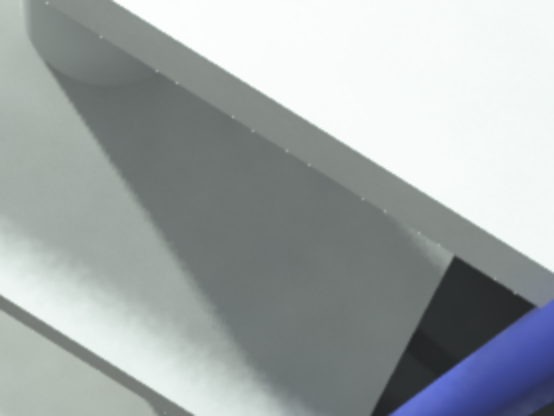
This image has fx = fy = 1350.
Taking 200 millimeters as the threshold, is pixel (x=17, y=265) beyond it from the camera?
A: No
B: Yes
B: Yes
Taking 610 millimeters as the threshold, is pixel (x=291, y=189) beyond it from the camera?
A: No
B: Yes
A: No
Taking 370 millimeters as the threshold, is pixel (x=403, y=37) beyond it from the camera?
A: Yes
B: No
B: No
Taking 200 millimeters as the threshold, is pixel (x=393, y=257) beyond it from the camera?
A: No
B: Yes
B: Yes
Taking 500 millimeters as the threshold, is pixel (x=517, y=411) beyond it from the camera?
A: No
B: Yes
A: No
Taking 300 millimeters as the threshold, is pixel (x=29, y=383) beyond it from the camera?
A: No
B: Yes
B: Yes
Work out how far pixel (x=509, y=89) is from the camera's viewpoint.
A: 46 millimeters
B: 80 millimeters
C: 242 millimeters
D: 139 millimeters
C: 242 millimeters
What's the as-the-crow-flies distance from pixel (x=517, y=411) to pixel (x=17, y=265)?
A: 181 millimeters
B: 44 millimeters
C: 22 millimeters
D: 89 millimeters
A: 181 millimeters
